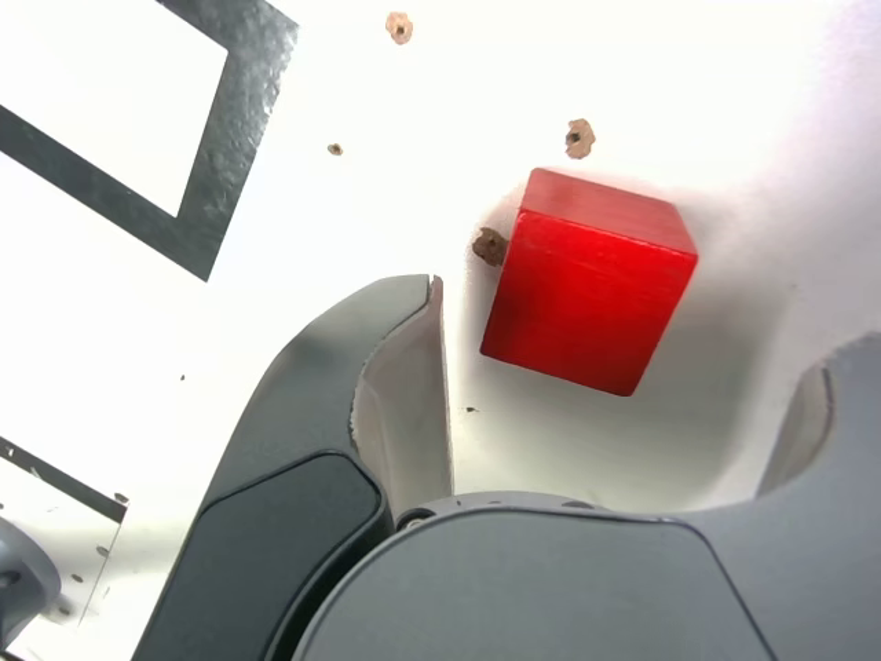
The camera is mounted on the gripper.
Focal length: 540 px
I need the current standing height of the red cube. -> about 40 millimetres
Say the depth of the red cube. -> about 121 millimetres
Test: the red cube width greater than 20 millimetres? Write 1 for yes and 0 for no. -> 1
